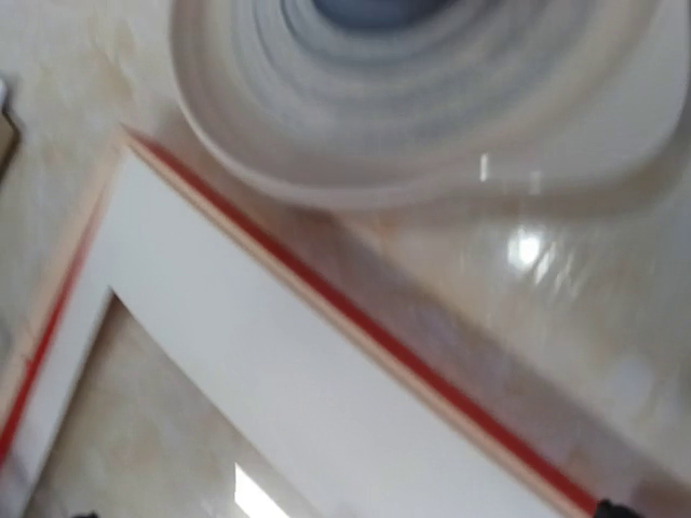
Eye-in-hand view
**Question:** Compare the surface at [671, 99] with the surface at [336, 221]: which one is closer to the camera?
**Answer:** The surface at [671, 99]

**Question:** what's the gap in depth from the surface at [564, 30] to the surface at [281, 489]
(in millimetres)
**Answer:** 38 mm

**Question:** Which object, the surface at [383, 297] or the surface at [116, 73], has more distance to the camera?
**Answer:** The surface at [116, 73]

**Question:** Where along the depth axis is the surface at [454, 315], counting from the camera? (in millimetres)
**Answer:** 163 mm

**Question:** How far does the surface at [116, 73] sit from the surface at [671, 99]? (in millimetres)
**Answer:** 240 mm

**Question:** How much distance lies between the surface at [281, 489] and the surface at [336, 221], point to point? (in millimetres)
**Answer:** 95 mm

